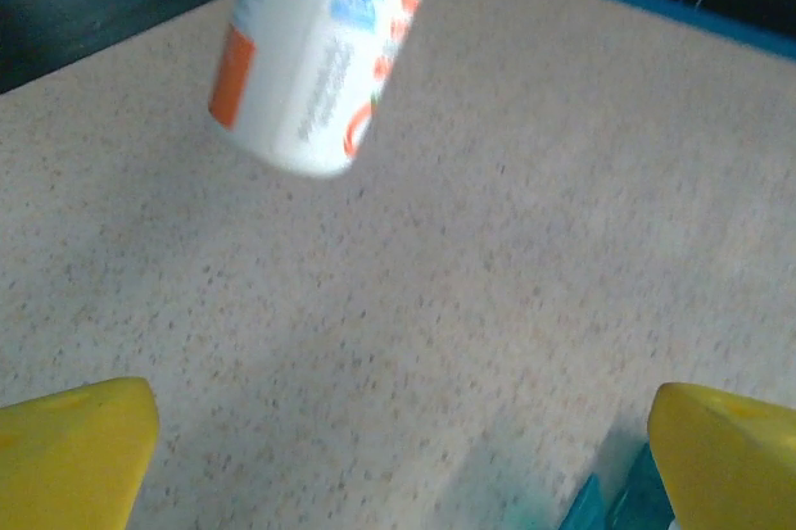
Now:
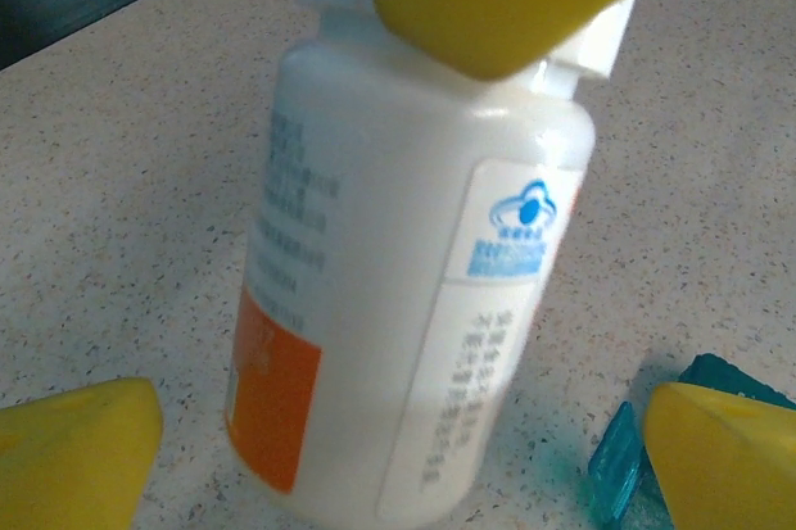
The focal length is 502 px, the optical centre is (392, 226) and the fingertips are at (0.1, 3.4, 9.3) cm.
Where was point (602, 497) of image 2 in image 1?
out of view
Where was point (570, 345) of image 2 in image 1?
[544, 408]
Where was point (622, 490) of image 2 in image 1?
out of view
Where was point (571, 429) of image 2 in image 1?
[542, 490]
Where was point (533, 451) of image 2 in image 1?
[504, 511]
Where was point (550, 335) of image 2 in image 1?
[526, 396]
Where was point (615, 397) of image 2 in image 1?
[584, 461]
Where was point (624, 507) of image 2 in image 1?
out of view
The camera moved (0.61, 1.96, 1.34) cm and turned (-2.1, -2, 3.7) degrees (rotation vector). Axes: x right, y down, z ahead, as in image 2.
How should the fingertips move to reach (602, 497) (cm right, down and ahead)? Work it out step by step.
Match in image 1: out of view, so can't triangulate
Depth by eye: about 18.6 cm
Right of the camera: about 7.9 cm
Down from the camera: about 10.2 cm
From the fingertips = (right, down, depth) - fingertips = (7.9, 10.2, 18.6) - (0.1, 3.4, 9.3) = (7.8, 6.8, 9.3) cm
Would the fingertips close on that exact spot? no
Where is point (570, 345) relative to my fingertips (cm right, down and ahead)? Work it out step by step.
Match in image 1: (544, 408)
Lens distortion: small
Without the rotation = (544, 408) rotated by (2.1, 2, -3.7) degrees = (572, 379)
Shift in y = 379 - 345 = 34 px
Pixels from centre = 379 - 226 = 153 px
Depth = (focal length * move down - pixels from centre * move ahead) / shift = (502 * 1.96 - 153 * 1.34) / 34 = (983.92 - 205.02) / 34 = 778.9 / 34 = 22.9 cm
Right of the camera = (x - centre x) * depth / focal length = (570 - 392) * 22.9 / 502 = 8.1 cm
Down from the camera = (y - centre y) * depth / focal length = (345 - 226) * 22.9 / 502 = 5.4 cm
From the fingertips = (right, down, depth) - fingertips = (8.1, 5.4, 22.9) - (0.1, 3.4, 9.3) = (8.0, 2.0, 13.6) cm
Would the fingertips close on that exact spot? no
